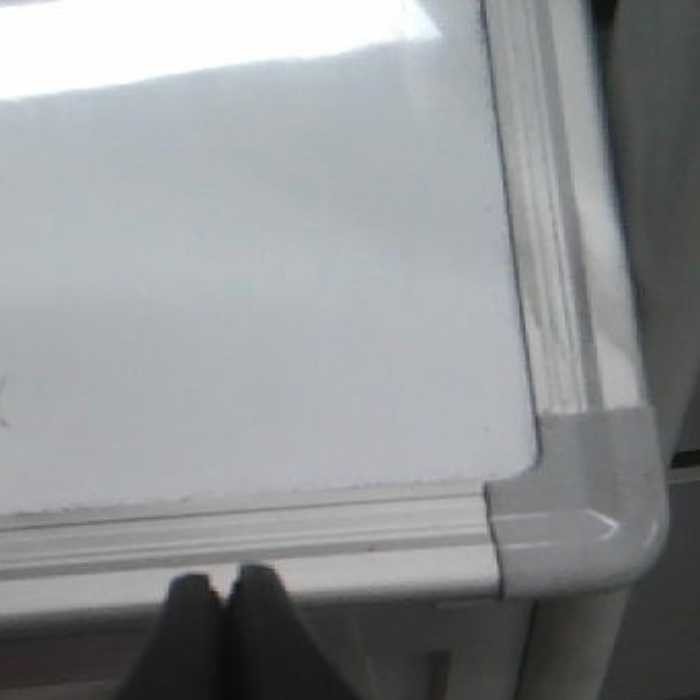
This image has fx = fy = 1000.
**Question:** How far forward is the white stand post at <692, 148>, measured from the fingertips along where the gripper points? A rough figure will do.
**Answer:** 69 millimeters

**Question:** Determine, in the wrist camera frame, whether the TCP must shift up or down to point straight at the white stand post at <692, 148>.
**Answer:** up

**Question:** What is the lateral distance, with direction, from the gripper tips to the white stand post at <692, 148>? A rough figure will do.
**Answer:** right: 77 millimeters

